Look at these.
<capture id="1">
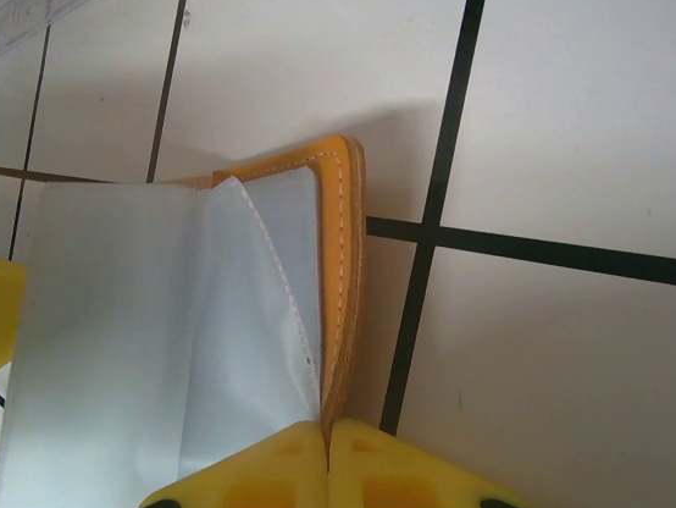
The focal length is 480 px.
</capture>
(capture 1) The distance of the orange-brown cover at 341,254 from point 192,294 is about four centimetres.
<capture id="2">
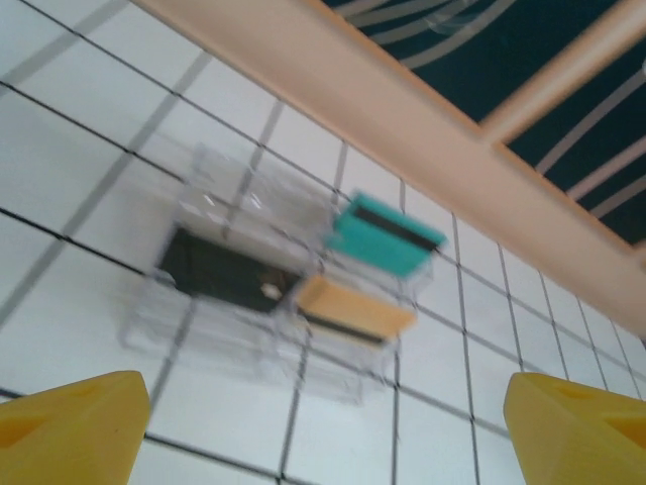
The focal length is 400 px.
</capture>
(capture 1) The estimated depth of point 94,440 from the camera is twelve centimetres.
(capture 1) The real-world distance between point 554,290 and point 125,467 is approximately eleven centimetres.
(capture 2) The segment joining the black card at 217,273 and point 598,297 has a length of seventy-three centimetres.
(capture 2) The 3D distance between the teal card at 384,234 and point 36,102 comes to twenty-nine centimetres.
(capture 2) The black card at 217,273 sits twenty-six centimetres from the camera.
